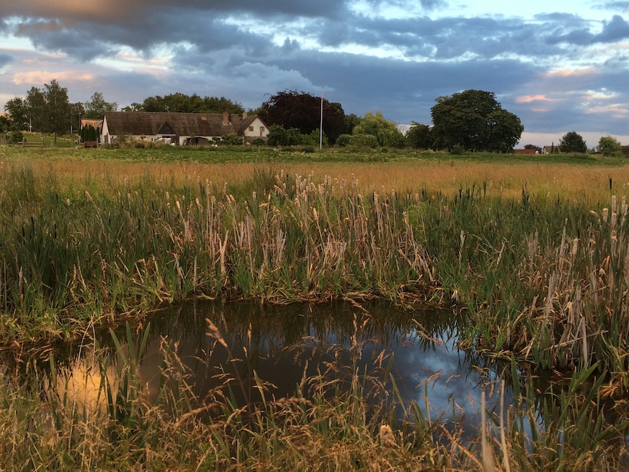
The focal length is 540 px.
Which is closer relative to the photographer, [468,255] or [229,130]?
[468,255]

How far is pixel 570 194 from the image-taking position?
10950 mm

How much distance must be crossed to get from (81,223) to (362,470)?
16.2 feet

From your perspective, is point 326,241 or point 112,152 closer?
point 326,241

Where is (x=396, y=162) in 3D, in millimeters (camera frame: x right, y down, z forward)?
(4261, -3890, 28292)

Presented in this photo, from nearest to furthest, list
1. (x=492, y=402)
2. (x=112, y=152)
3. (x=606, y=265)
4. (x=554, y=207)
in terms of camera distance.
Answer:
(x=492, y=402)
(x=606, y=265)
(x=554, y=207)
(x=112, y=152)

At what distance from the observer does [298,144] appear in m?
56.9

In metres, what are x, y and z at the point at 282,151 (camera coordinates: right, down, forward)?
(-2.62, -6.78, 42.36)

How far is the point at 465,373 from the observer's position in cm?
481

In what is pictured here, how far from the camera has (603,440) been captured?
3477 millimetres

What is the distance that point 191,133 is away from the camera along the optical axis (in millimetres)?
74270

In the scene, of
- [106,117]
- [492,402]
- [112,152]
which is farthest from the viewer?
[106,117]

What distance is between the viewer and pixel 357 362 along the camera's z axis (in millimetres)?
4679

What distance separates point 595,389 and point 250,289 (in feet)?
12.3

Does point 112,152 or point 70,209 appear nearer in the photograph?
point 70,209

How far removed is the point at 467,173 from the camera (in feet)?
53.5

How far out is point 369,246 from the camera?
278 inches

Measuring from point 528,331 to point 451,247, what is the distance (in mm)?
1985

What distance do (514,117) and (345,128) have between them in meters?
22.1

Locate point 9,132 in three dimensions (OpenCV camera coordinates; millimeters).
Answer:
(-43772, -14823, 72997)

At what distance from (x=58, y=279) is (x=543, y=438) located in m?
4.56

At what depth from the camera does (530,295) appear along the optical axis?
5.36 metres

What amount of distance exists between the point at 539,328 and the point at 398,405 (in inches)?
65.6
